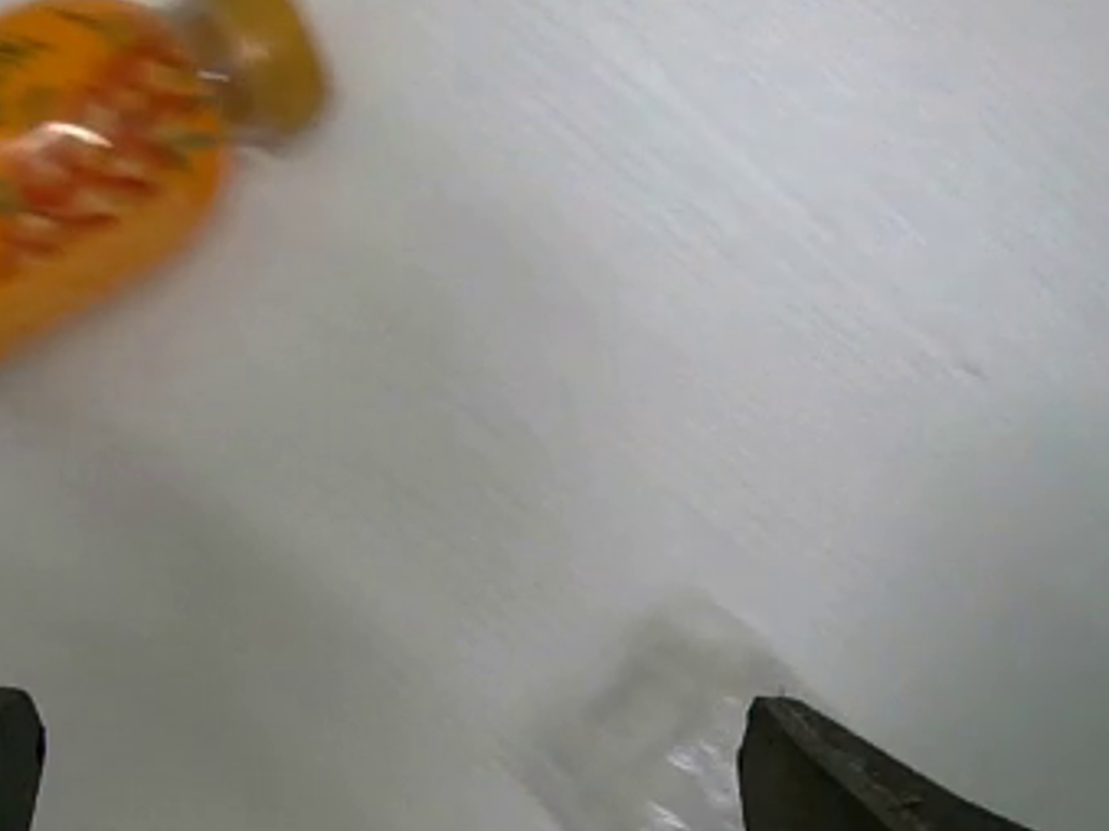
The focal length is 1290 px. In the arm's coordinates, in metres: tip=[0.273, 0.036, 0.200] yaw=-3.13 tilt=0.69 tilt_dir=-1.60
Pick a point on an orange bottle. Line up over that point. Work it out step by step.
Orange bottle: at (44, 155)
Spot straight below the gripper: (392, 497)
Error right in the image ≈ -0.057 m
Error up in the image ≈ 0.073 m
Image right, in the arm's axes = (cos(yaw), sin(yaw)) = (cos(-3.13), sin(-3.13)) = (-1.000, -0.012)
Image up, in the arm's axes = (-sin(yaw), cos(yaw)) = (0.012, -1.000)
Move = error right · image right + error up · image up = -0.057 · (-1.000, -0.012) + 0.073 · (0.012, -1.000) = (0.058, -0.072) m
Target = tip + move = (0.273, 0.036) + (0.058, -0.072) = (0.331, -0.036) m
Distance to move = √(0.058² + (-0.072)²) = 0.092 m
Lined up already (within 0.02 m)? 0.092 ≥ 0.02, so no
